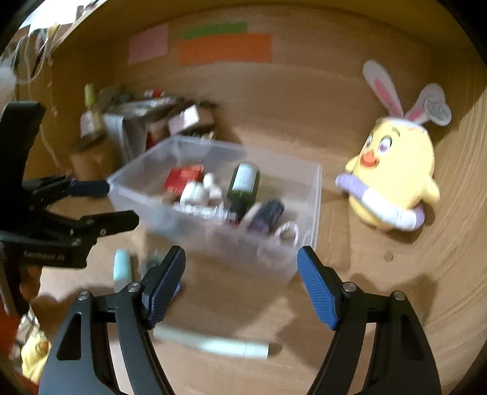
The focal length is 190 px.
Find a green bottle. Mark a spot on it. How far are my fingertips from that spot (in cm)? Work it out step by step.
Where the fingertips would meet: pixel (241, 253), depth ≈ 12.9 cm
Green bottle: pixel (244, 184), depth ≈ 25.6 cm
Ahead = object depth - fingertip depth = 25.6 - 12.9 = 12.7 cm
Right of the fingertips ≈ 0.4 cm
Down from the fingertips ≈ -6.0 cm
Total distance = √(ahead² + right² + down²) = √(12.7² + 0.4² + (-6.0)²) = 14.1 cm
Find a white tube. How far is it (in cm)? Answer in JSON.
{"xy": [230, 347], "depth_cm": 12.8}
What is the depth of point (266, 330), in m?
0.15
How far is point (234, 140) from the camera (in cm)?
40.5
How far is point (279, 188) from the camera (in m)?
0.30
